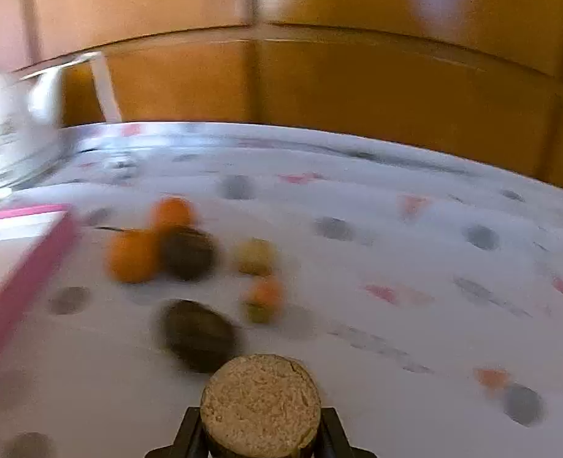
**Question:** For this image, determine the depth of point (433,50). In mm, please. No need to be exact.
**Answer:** 392 millimetres.

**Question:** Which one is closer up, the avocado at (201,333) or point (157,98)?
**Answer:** The avocado at (201,333).

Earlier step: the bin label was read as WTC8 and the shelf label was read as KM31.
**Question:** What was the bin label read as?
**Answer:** WTC8

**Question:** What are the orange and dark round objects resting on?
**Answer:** A white patterned tablecloth

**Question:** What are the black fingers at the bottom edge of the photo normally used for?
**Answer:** They are normally used for gripping and holding objects.

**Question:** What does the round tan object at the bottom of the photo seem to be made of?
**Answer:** It seems to be made of cork.

